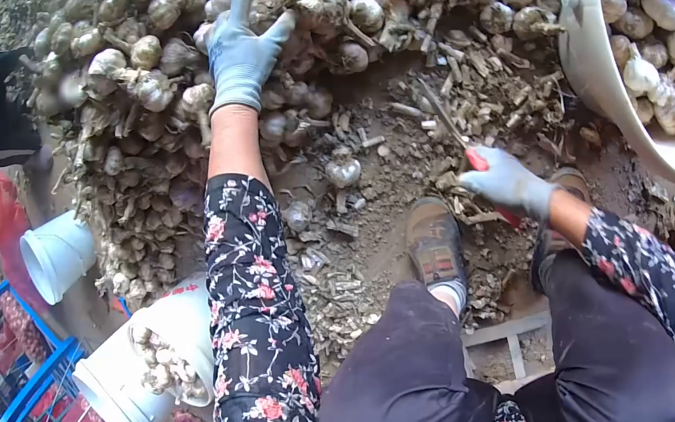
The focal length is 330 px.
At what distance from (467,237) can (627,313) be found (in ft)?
1.147

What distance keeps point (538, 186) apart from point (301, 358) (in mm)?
299

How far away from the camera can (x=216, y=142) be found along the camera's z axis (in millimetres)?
320

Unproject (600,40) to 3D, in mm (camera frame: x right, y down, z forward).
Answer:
(203, -148, 182)

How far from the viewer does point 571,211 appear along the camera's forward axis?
28.7cm

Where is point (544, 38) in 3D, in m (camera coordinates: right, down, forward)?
(0.289, -0.267, 0.375)

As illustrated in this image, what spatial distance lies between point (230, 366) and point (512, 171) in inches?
13.83

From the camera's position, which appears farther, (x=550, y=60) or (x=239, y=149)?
(x=550, y=60)

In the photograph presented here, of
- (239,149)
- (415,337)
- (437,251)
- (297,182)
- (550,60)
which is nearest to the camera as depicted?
(415,337)

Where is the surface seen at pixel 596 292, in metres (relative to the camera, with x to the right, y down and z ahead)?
(0.253, 0.080, 0.250)

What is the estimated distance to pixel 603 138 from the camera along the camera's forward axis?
405 mm

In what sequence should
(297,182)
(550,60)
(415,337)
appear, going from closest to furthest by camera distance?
(415,337)
(550,60)
(297,182)

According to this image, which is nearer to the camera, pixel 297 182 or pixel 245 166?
pixel 245 166

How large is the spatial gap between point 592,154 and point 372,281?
1.528 feet

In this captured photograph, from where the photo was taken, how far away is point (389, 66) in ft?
1.574

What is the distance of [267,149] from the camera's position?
1.769ft

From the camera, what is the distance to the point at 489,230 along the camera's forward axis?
0.527 meters

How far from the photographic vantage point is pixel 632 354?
5.94 inches

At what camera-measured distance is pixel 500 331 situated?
1.863 ft

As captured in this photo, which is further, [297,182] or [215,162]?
[297,182]

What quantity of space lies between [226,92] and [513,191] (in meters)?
0.336

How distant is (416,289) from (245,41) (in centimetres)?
35.8

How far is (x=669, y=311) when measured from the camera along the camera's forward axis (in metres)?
0.173
